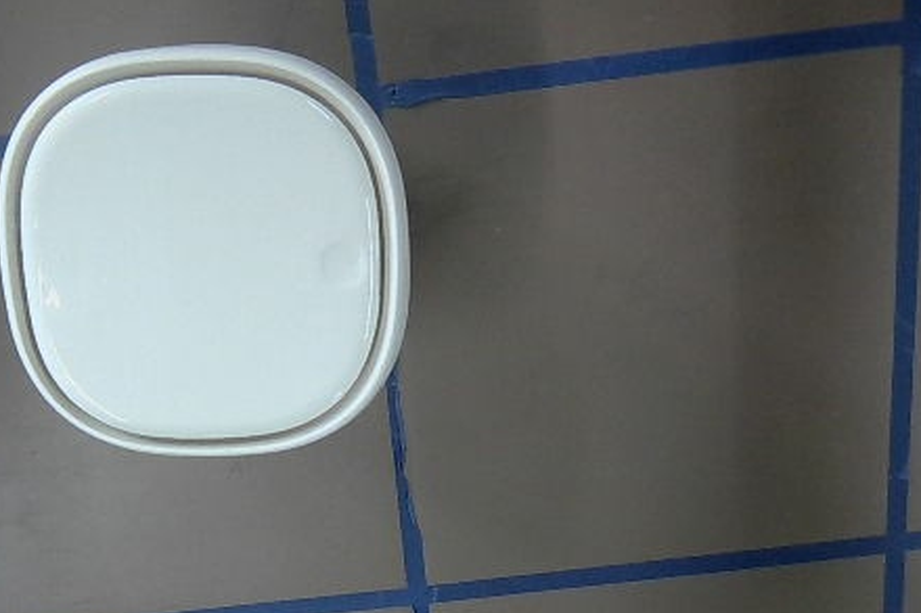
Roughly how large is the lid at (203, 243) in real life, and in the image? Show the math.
Physical size ≈ 12.8 cm
Endpoints: (203, 47), (203, 452)
Size in the image = 452 - 47 = 405 px
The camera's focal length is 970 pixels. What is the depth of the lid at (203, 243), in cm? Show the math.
Depth = focal length · physical size / size in the image = 970 · 12.8 / 405 = 30.7 cm
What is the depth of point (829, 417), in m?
0.462
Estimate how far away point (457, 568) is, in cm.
48.4
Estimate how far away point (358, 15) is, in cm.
41.3
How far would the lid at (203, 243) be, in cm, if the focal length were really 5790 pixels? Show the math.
Depth = focal length · physical size / size in the image = 5790 · 12.8 / 405 = 183.0 cm
